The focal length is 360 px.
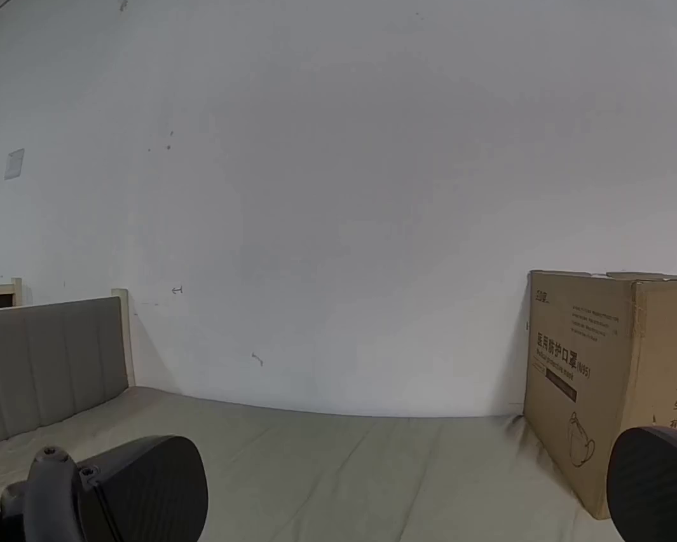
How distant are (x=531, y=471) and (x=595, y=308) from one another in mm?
435

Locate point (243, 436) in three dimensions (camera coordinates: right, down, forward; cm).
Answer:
(-29.3, 47.6, 97.6)

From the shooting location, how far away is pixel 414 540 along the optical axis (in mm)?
535

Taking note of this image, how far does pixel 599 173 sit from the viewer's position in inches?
38.99

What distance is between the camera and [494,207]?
3.523 ft

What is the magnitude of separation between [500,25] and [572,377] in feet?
4.052

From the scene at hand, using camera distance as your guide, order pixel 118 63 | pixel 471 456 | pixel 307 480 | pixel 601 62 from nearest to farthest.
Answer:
1. pixel 307 480
2. pixel 471 456
3. pixel 601 62
4. pixel 118 63

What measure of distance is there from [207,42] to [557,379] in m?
1.733

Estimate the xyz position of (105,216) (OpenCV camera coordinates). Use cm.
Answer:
(-101.5, -21.4, 136.1)

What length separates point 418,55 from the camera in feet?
3.633

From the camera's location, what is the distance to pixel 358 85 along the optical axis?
1151mm

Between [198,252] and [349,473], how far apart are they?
90.0cm

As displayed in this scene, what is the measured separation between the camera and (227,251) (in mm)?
1250

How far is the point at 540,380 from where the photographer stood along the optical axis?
0.921 meters

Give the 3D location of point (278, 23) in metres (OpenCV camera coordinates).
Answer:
(-0.280, -0.958, 1.206)

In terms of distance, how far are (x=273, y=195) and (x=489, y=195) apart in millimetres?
723

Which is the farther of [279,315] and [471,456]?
[279,315]

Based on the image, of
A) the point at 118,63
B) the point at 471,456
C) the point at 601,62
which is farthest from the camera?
the point at 118,63

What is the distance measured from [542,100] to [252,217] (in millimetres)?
1097

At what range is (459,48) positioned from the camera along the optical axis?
1078 mm

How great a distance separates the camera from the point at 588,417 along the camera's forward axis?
1.960 feet

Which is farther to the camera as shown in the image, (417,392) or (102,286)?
(102,286)

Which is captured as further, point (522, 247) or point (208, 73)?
point (208, 73)
